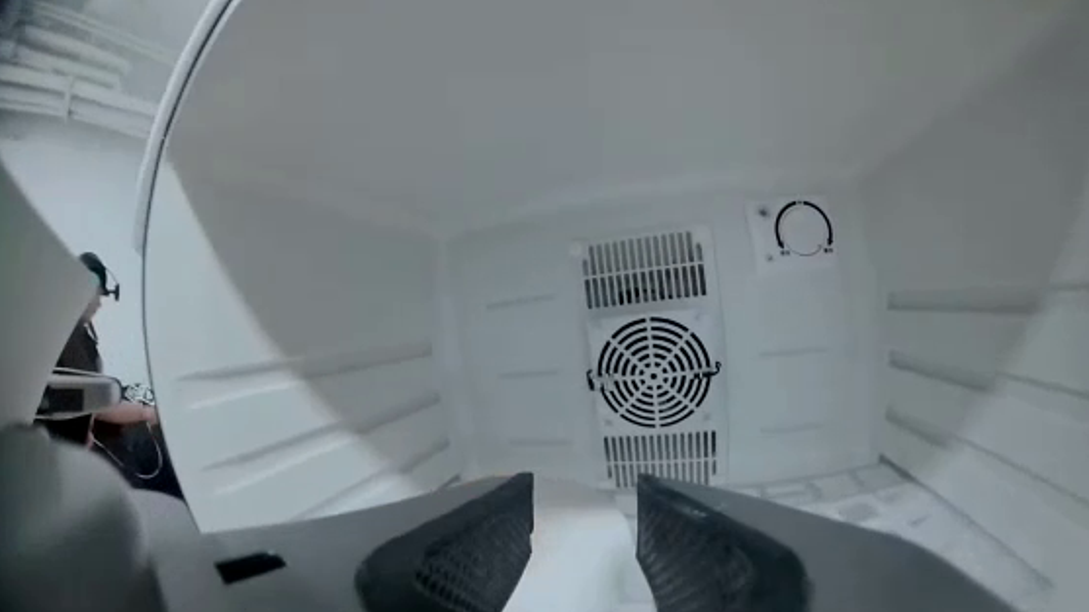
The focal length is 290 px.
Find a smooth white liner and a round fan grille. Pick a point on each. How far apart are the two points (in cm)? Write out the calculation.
Smooth white liner: pixel (315, 315), depth ≈ 13.3 cm
Round fan grille: pixel (655, 370), depth ≈ 20.7 cm
Difference in the image plane ≈ 20.7 cm
Depth difference = 20.7 − 13.3 = 7.4 cm
Straight-line distance = √(difference in the image plane² + depth difference²) = √(20.7² + 7.4²) = 22.0 cm
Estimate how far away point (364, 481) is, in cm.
15.1
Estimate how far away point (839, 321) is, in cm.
17.7
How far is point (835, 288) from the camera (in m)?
0.176
